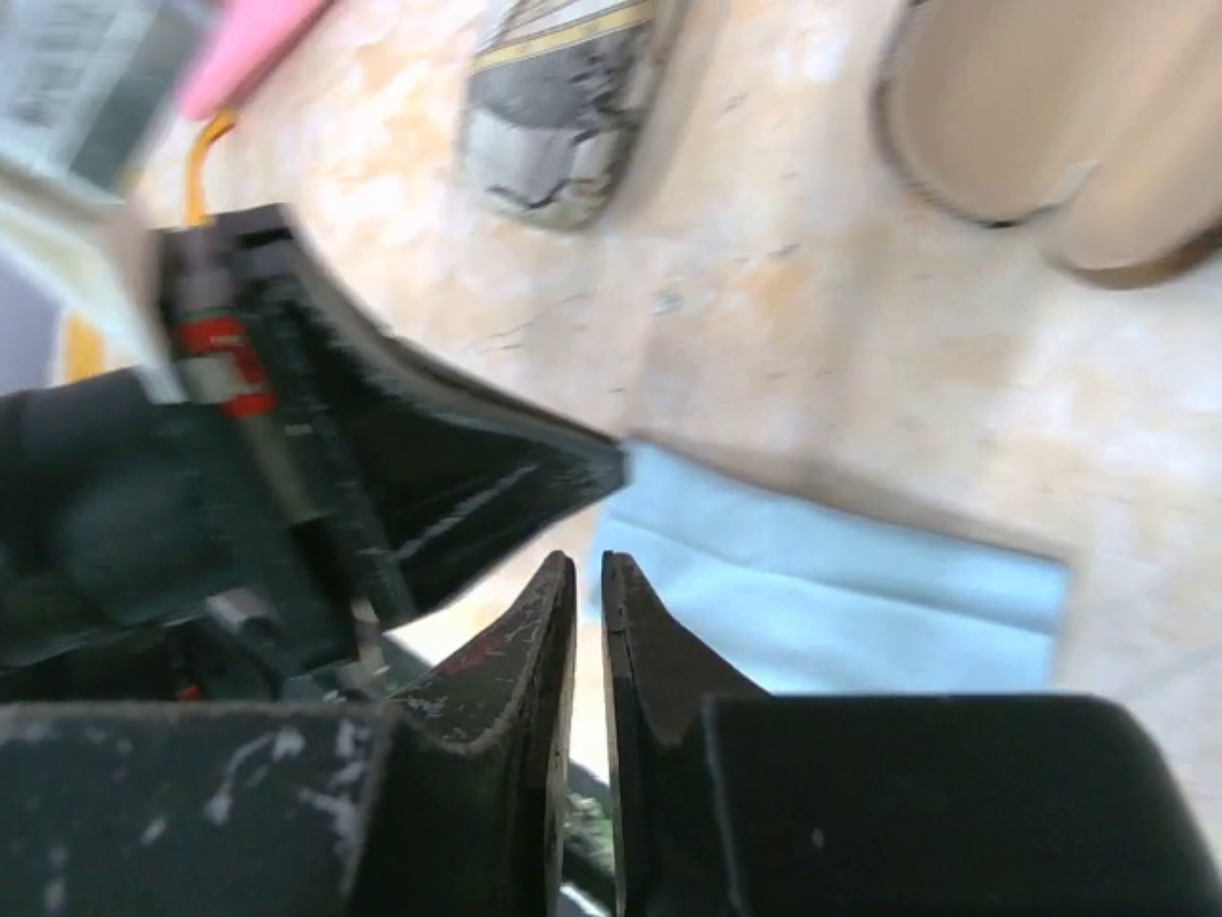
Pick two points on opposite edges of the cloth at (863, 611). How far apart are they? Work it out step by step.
True size: about 14.0 cm
Edge pixels: (596, 535), (1051, 666)
Size in pixels = sqrt((1051 - 596)^2 + (666 - 535)^2) = 473 px
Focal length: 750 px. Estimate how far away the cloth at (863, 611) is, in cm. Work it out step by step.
Distance from the camera = focal length * true size / size in pixels = 750 * 14.0 / 473 = 22.2 cm
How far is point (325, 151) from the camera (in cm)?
36.4
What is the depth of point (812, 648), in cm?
21.8
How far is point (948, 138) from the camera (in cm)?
17.8
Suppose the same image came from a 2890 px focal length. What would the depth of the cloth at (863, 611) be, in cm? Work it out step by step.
Distance from the camera = focal length * true size / size in pixels = 2890 * 14.0 / 473 = 85.5 cm
